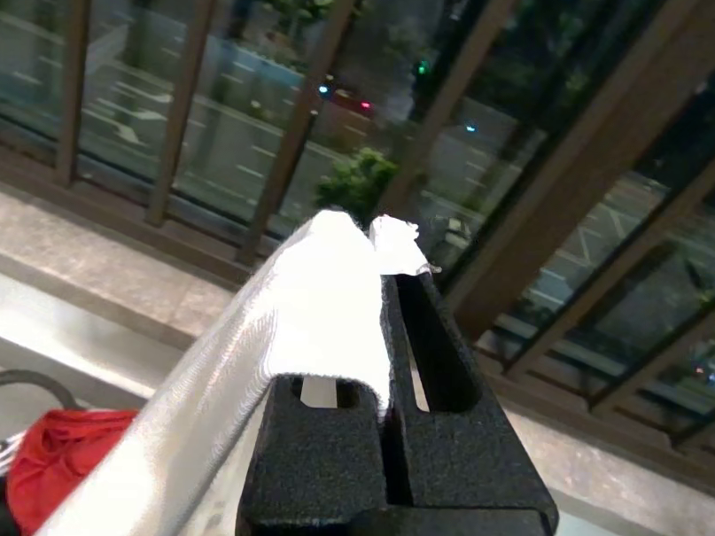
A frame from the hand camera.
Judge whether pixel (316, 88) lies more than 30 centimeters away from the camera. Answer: yes
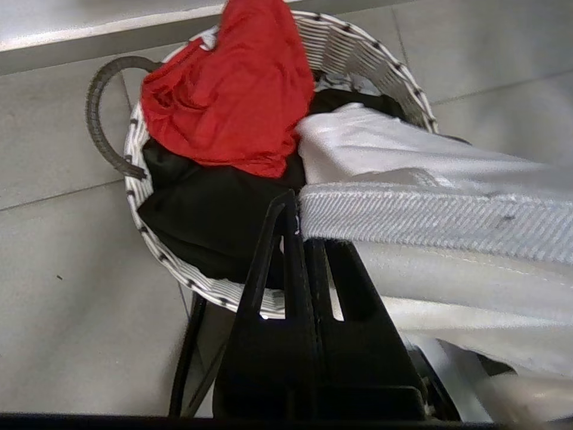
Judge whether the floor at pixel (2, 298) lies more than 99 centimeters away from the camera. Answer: no
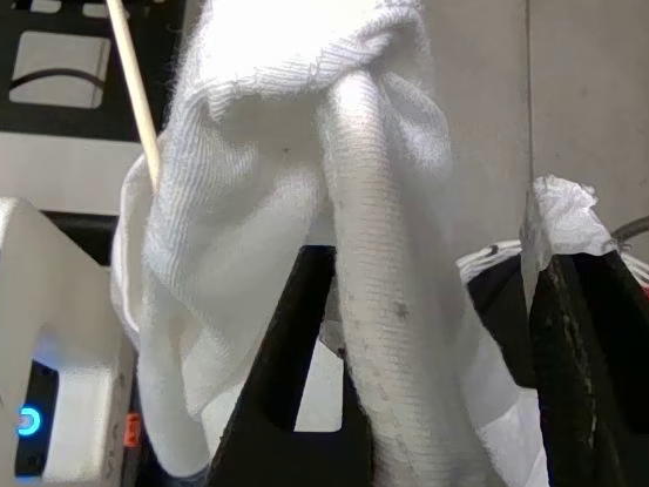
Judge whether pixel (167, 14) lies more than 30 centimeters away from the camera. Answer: yes
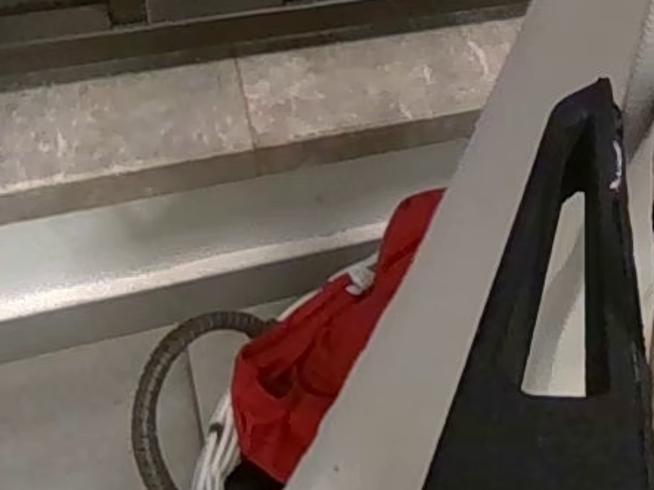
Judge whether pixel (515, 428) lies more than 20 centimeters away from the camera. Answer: no
